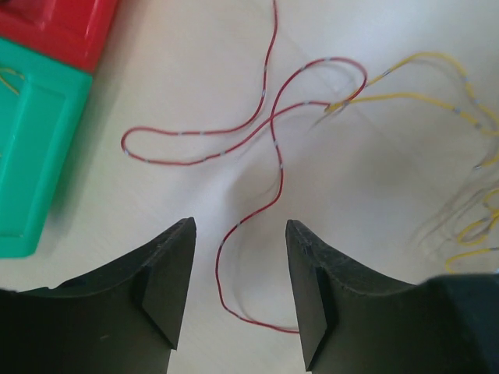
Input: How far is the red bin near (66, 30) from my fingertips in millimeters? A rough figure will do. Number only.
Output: 131
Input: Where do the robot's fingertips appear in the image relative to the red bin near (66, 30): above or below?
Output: below
